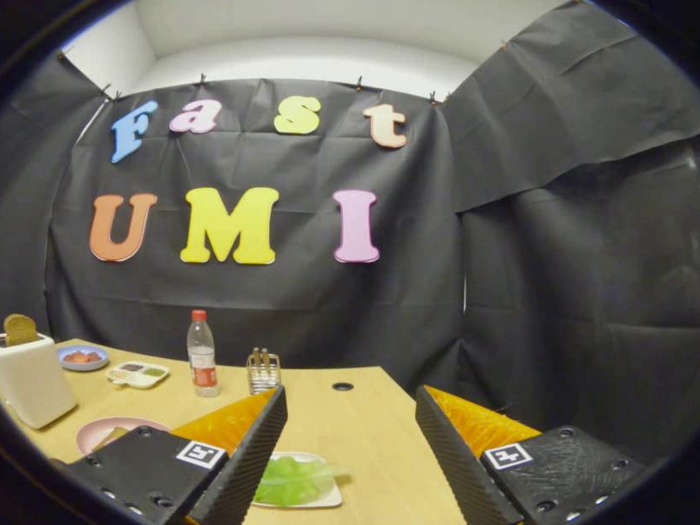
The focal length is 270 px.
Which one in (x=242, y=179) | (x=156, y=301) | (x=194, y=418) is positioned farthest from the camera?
(x=242, y=179)

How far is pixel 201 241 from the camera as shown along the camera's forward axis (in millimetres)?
885

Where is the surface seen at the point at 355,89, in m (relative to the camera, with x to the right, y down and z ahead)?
(0.015, -1.010, 1.114)

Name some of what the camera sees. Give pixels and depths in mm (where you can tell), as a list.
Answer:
- greens [293,481]
- tray [327,499]
- table [365,441]: 362 mm
- toaster [30,379]

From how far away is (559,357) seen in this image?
0.529 metres

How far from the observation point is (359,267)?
3.340 feet

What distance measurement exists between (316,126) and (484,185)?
0.751 m

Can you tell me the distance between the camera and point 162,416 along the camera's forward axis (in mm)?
340

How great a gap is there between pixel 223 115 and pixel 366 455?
1.382 meters

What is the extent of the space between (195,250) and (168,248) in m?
0.117

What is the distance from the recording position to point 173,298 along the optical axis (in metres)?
0.825

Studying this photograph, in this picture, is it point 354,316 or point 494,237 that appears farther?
point 354,316

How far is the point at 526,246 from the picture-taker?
0.714 meters

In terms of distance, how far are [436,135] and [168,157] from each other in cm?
121.7

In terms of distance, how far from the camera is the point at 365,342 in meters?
0.993

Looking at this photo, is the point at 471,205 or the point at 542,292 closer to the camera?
the point at 542,292

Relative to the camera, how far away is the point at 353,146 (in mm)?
1063

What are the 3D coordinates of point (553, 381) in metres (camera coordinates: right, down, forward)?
(0.562, 0.380, 0.526)
